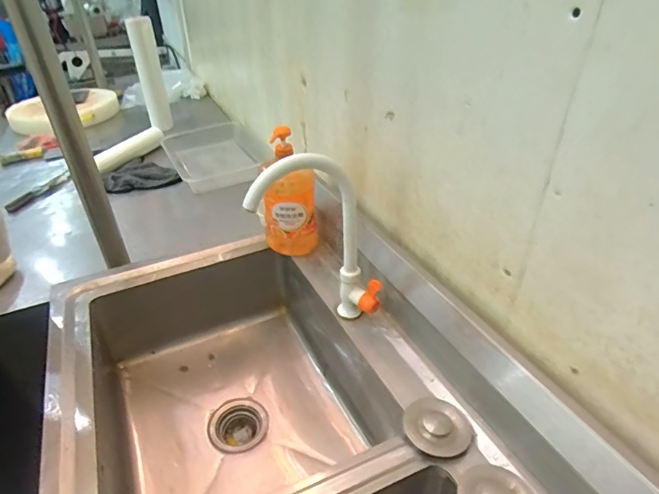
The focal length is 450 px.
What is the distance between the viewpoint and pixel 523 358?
1.933 feet

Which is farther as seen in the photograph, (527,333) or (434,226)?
(434,226)

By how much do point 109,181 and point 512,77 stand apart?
45.23 inches

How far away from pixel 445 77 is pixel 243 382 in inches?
27.04

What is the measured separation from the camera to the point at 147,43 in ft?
5.12

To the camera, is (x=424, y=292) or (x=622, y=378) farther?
(x=424, y=292)

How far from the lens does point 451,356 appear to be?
26.06 inches

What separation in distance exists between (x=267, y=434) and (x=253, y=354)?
0.20 metres

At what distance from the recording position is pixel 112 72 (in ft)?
8.16

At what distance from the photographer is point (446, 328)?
650mm

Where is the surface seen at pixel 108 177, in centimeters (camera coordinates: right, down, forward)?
(-65.9, -20.6, 128.2)

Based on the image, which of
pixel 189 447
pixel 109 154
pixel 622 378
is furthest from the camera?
pixel 109 154

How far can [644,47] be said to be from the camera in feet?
1.25

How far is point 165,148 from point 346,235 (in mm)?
1039

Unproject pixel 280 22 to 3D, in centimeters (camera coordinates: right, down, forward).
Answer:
(-12.4, -55.3, 109.6)

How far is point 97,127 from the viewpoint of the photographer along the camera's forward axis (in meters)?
1.83

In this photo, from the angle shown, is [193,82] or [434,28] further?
[193,82]

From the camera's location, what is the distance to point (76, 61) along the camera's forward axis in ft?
7.67

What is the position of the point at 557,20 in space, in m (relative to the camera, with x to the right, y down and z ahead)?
(0.213, -0.213, 0.443)

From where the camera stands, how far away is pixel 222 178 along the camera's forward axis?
130.0 cm

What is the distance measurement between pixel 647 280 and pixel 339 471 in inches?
15.44

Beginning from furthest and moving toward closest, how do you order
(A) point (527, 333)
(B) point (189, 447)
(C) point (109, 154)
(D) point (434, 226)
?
(C) point (109, 154) > (B) point (189, 447) > (D) point (434, 226) > (A) point (527, 333)

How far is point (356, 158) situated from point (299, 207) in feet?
0.48
